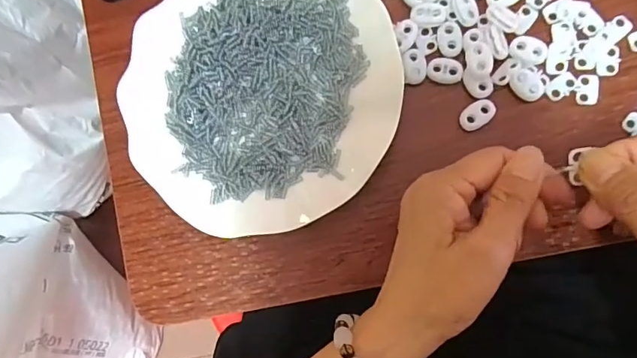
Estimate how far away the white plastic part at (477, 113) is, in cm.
29.4
